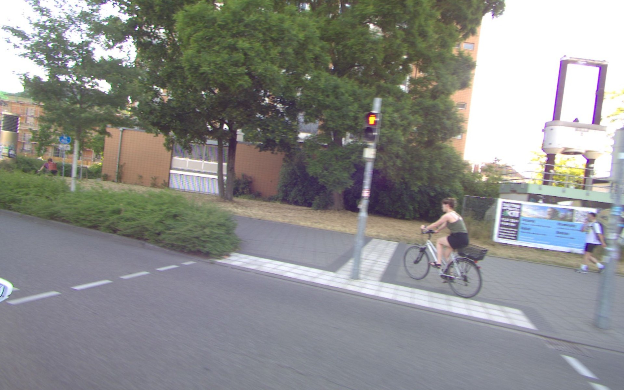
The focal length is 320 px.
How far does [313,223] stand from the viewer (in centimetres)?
1351

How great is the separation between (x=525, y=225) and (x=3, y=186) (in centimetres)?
1829

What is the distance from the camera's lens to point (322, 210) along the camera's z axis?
60.6 ft

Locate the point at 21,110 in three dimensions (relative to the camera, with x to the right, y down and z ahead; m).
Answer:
(-48.27, -14.80, 53.11)

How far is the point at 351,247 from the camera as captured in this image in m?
9.63

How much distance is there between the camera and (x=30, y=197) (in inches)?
352

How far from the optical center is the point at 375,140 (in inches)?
239

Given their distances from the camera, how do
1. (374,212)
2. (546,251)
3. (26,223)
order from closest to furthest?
(26,223)
(546,251)
(374,212)

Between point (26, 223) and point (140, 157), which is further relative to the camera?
point (140, 157)

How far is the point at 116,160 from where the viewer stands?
29.2 metres

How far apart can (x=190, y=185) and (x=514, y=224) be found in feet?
82.5

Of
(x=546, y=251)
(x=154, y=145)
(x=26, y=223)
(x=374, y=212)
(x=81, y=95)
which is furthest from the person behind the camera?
(x=154, y=145)

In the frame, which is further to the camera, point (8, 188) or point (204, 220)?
point (8, 188)

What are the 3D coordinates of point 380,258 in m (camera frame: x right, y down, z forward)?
(1.79, 1.41, 8.62)

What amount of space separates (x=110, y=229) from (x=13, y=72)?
4.99 metres

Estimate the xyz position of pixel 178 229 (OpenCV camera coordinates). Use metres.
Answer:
(-2.94, 0.55, 7.00)

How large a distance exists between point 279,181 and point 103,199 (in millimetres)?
18560

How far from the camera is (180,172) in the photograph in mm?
28912

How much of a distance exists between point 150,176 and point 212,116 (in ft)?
53.8

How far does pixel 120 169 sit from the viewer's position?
29.1 meters

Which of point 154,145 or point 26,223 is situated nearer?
point 26,223

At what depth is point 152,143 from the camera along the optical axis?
95.0 ft

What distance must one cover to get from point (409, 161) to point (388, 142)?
2.72 metres
